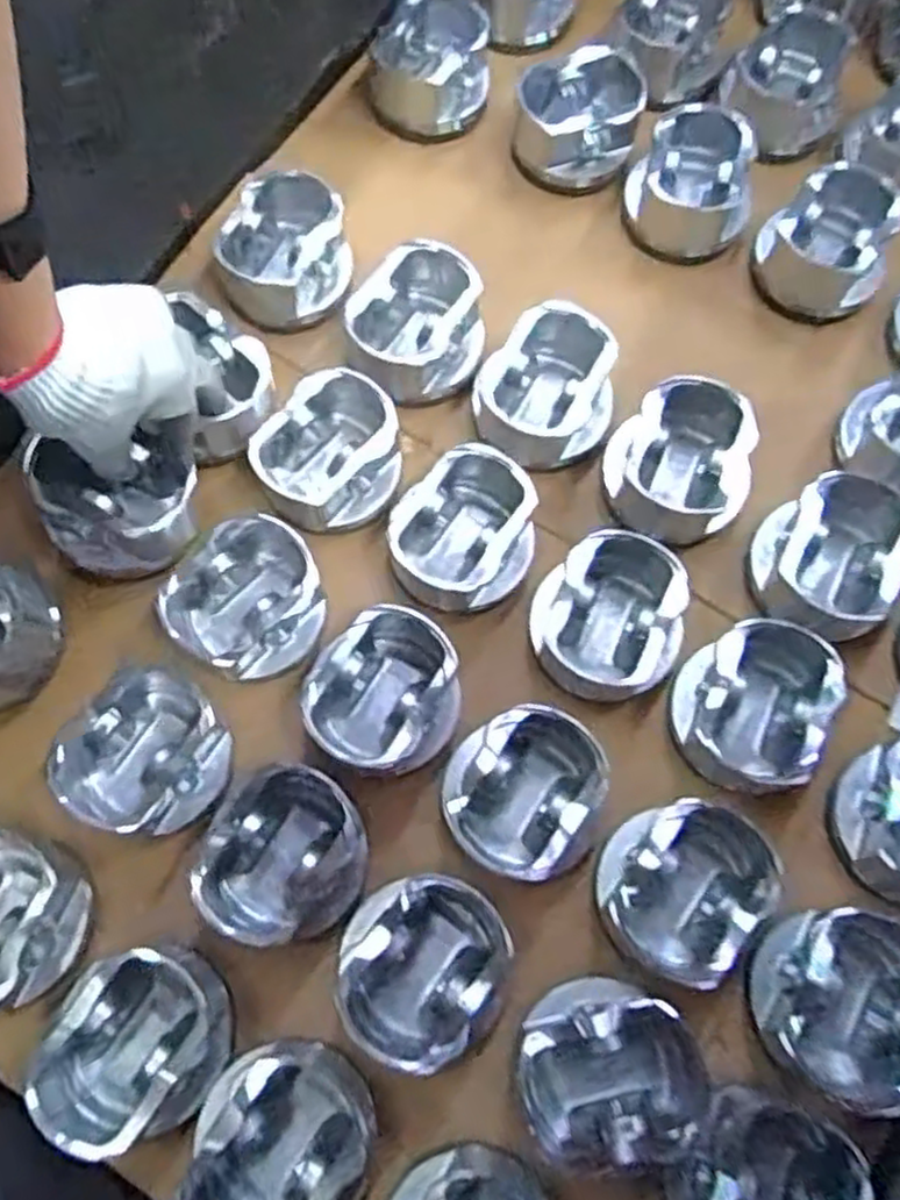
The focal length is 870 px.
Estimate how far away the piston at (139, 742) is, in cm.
51.6
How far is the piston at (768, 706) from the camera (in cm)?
52.3
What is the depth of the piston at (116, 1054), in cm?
45.3
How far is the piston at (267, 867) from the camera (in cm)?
49.4
